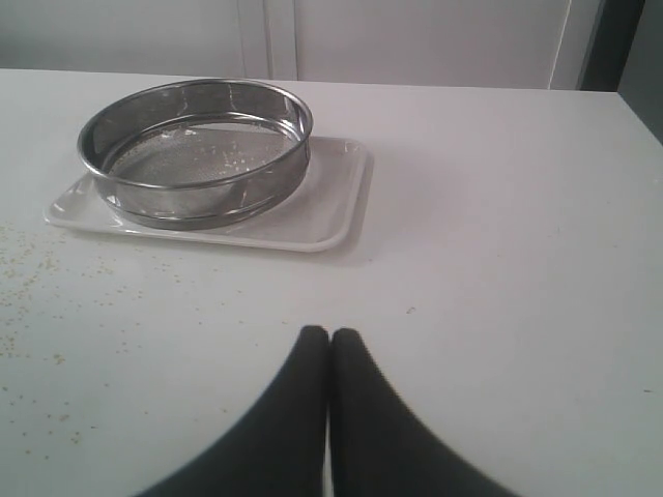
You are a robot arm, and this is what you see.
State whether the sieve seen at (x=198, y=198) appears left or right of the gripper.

left

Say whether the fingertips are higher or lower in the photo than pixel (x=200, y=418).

higher

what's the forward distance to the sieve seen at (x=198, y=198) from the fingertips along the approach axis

29.8 cm

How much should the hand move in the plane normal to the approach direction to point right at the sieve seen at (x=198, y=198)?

left: 10.4 cm; down: 5.2 cm

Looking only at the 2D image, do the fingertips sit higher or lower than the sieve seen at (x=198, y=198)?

lower

